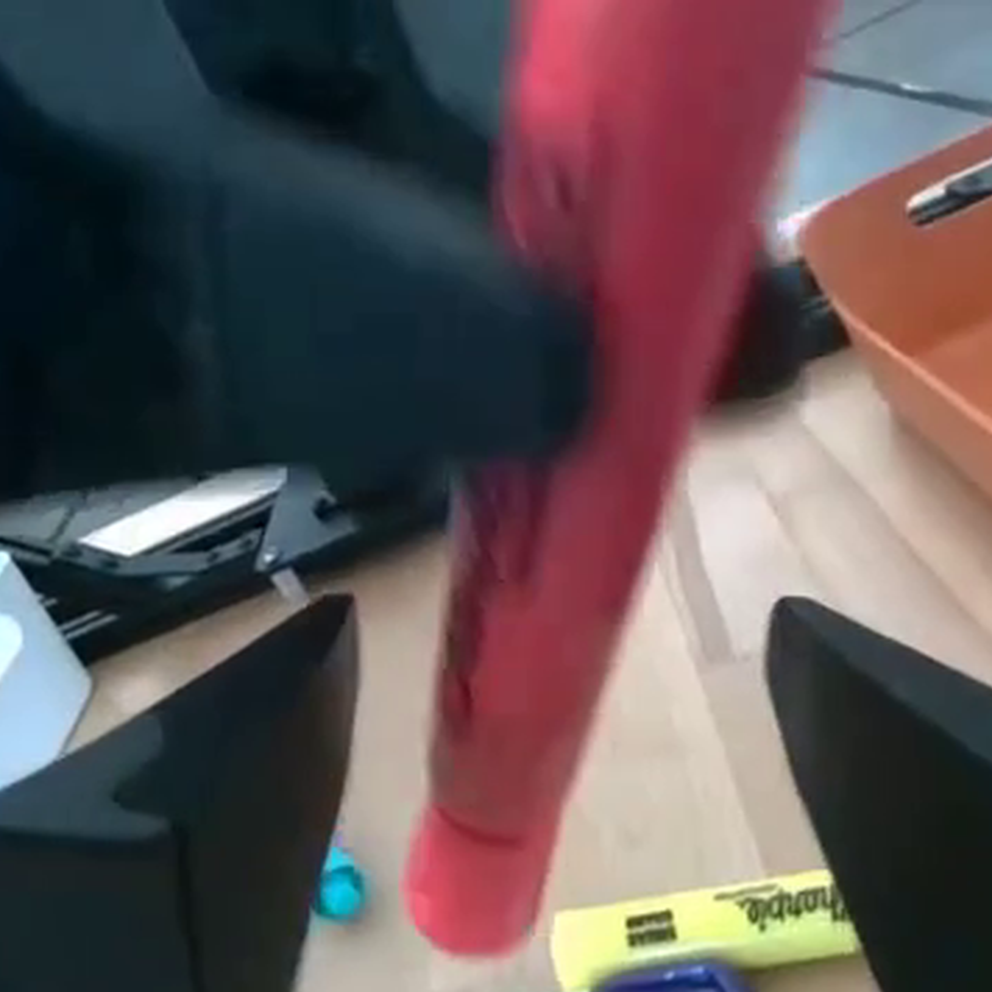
1. Is the tool tip left of the yellow marker at <756, 923>?
yes
2. Tool tip moves 15 centimetres along its heading. Still short of the yellow marker at <756, 923> afterwards?
no
3. From what the wrist cam shows, up or down to be dead-on the yellow marker at <756, 923>? Use a full sentence.
In the camera picture, the vertical way to aim at the yellow marker at <756, 923> is down.
